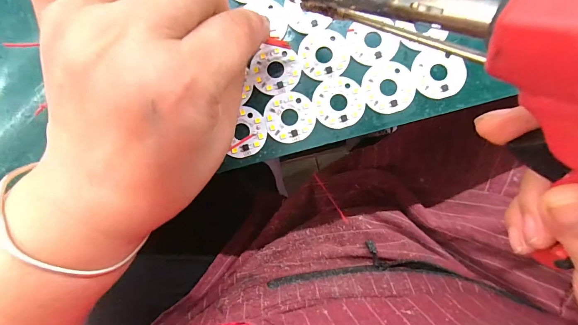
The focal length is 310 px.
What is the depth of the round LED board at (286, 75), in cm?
19.2
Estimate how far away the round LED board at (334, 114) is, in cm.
18.8
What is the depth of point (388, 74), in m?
0.185
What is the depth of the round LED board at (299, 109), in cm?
19.0
